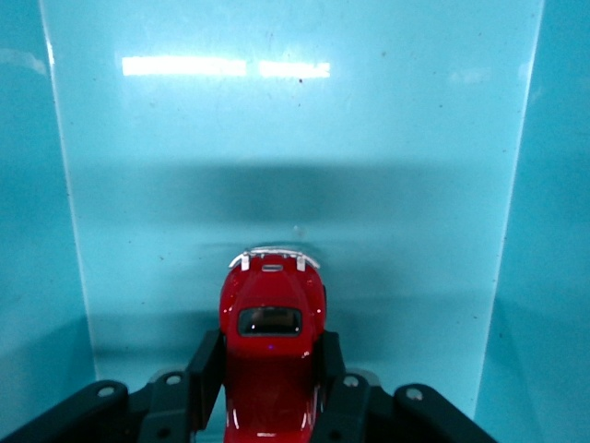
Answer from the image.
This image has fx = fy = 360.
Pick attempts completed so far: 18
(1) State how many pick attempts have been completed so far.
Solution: 18 pick attempts
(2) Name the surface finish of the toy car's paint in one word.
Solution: Glossy
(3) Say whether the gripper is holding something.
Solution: Yes, it is.
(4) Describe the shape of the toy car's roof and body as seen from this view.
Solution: It is rounded and curved, with a smooth, elongated outline.
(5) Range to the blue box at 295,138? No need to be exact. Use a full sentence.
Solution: The image puts the blue box at 295,138 at a depth of 168 mm.
